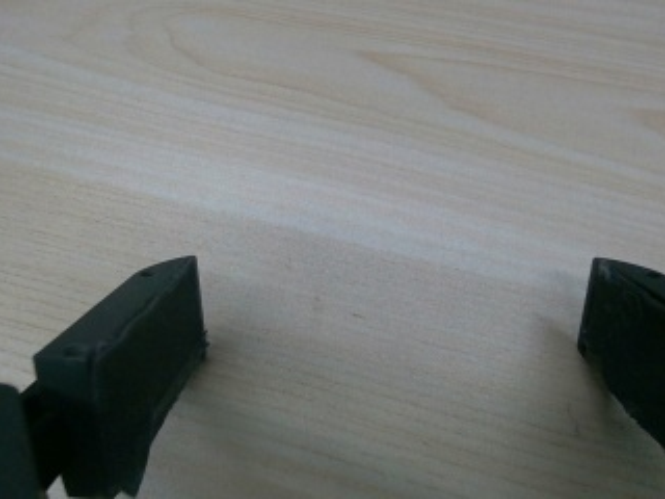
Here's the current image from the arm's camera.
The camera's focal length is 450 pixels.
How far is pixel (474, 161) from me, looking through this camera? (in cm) 12.7
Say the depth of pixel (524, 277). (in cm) 11.0
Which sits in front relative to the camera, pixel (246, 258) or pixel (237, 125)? pixel (246, 258)
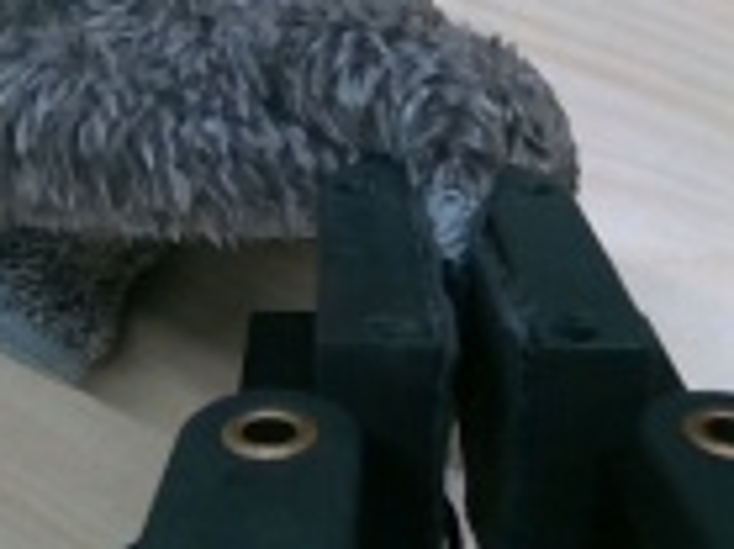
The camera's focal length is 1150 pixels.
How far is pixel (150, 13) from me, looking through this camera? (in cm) 15.0
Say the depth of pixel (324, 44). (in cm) 13.2
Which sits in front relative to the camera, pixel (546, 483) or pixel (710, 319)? pixel (546, 483)
